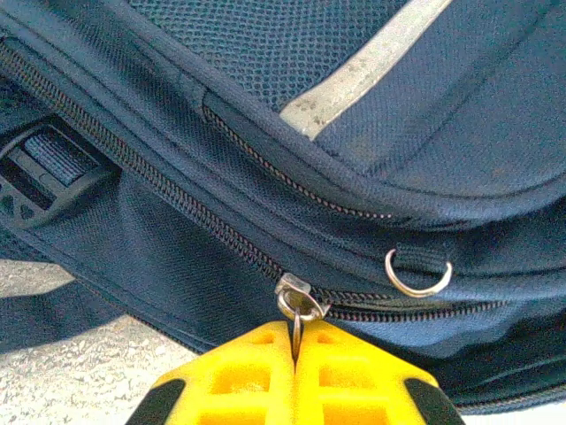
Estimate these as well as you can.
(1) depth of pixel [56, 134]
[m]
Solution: It's 0.124m away.
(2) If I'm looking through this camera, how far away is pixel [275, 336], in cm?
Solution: Approximately 8.2cm.
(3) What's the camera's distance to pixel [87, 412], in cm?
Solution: About 15.0cm.
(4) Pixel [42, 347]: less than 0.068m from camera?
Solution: No
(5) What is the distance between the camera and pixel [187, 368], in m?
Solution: The camera is 0.068m from pixel [187, 368].
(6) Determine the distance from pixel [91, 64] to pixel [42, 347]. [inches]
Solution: Best guess: 5.1in.
